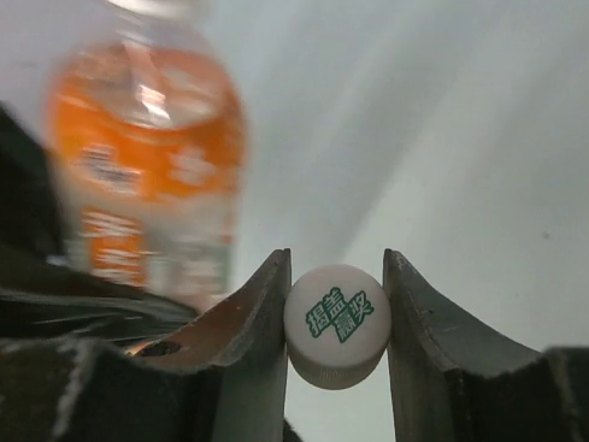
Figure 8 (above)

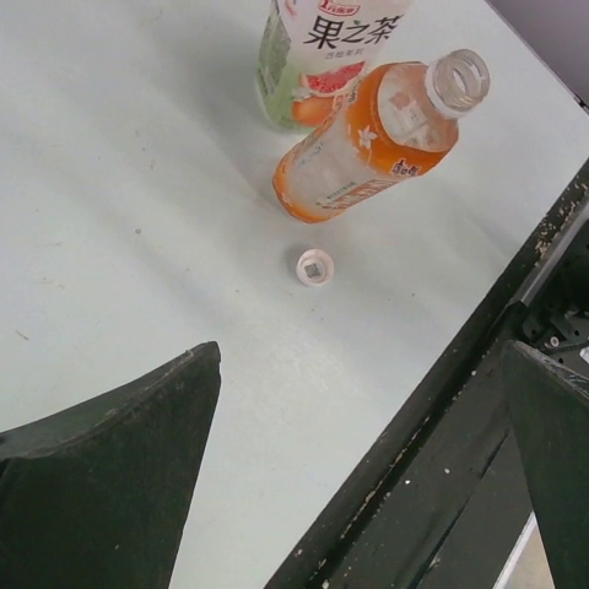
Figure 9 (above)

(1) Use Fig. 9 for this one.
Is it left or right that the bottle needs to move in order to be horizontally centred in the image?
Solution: Left.
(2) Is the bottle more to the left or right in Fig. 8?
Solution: Left.
